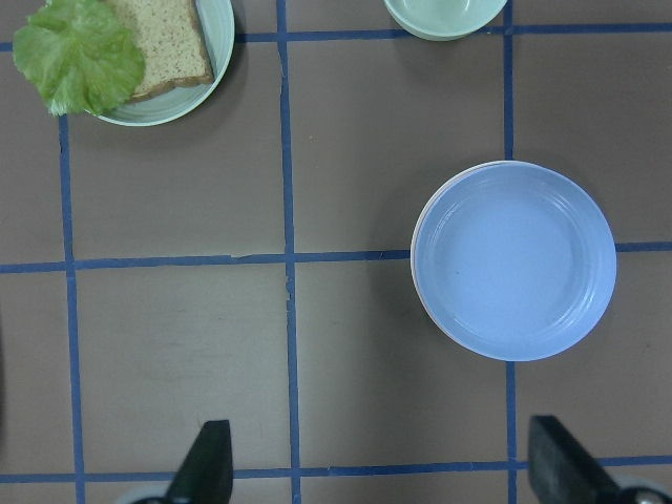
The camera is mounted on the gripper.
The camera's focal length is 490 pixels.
Q: What distance is the blue plate at <515, 251> from the robot's fingertips?
A: 16.5 inches
